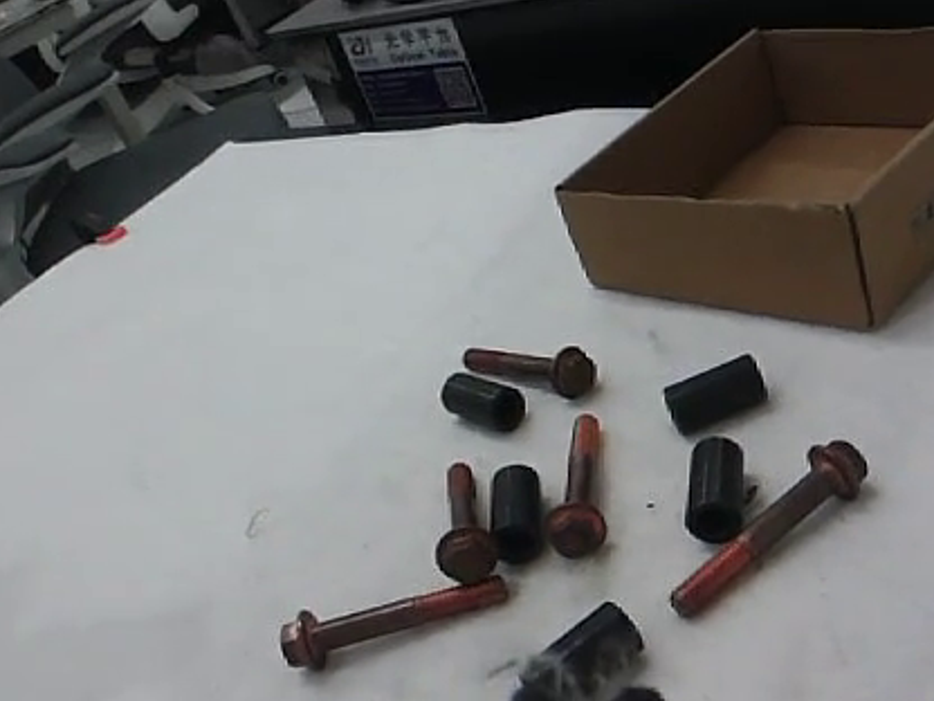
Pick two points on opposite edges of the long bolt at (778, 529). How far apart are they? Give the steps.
Physical size ≈ 7.0 cm
Edge pixels: (699, 612), (854, 450)
Size in pixels = sqrt((854 - 699)^2 + (612 - 450)^2) = 224 px
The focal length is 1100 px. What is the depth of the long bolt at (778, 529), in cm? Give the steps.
Distance = focal length * physical size / size in pixels = 1100 * 7.0 / 224 = 34.4 cm
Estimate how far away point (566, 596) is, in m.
0.35
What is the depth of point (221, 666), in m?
0.39
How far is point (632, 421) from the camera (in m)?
0.42
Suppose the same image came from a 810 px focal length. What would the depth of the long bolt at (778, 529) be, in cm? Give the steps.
Distance = focal length * physical size / size in pixels = 810 * 7.0 / 224 = 25.3 cm
